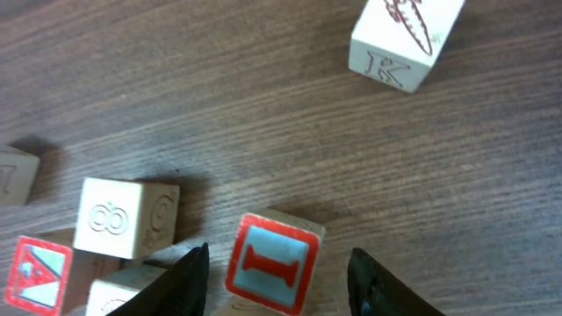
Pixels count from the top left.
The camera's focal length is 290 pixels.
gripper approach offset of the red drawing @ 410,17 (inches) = 1.7
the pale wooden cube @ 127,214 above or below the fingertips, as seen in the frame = above
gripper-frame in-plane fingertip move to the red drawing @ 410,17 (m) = right 0.048 / up 0.075
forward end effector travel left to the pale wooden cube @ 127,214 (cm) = 2.4
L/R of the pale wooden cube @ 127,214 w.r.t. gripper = left
